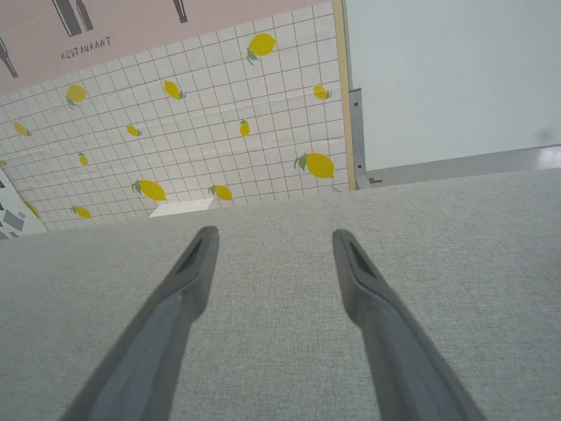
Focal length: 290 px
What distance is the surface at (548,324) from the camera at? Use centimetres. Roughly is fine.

19 centimeters.

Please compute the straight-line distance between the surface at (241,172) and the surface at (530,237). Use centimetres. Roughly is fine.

76 centimeters.

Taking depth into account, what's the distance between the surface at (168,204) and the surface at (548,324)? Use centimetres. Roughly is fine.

101 centimeters.

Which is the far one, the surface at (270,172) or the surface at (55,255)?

The surface at (270,172).

